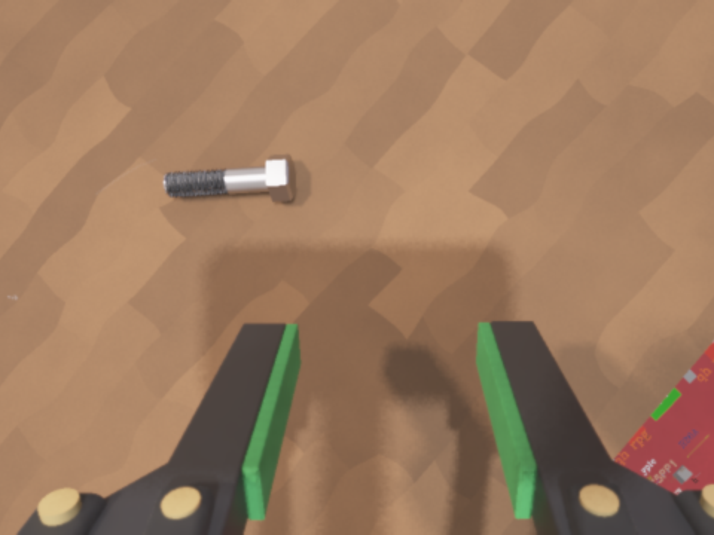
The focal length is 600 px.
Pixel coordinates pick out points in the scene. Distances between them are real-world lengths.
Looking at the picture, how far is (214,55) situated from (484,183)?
0.312 ft

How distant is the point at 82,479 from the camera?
0.187 m

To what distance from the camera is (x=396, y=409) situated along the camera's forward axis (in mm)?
179

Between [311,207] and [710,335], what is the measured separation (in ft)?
0.408

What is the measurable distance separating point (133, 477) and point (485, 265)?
12.4 cm

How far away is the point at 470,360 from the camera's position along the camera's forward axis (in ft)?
0.586

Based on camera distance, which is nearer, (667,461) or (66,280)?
(66,280)

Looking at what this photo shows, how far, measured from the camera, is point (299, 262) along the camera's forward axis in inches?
7.34

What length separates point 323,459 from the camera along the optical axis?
18.0 centimetres

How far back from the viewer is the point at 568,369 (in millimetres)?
175

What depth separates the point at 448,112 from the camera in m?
0.186

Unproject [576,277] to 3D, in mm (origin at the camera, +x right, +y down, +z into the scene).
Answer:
(66, 3, 178)

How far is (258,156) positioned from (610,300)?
11.6 centimetres

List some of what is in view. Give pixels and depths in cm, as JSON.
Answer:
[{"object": "bolt", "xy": [237, 180], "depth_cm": 18.0}]

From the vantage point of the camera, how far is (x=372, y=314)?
0.183 metres

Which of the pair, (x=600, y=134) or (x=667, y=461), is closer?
(x=600, y=134)

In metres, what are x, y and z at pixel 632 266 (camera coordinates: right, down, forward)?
(0.082, 0.000, 0.176)
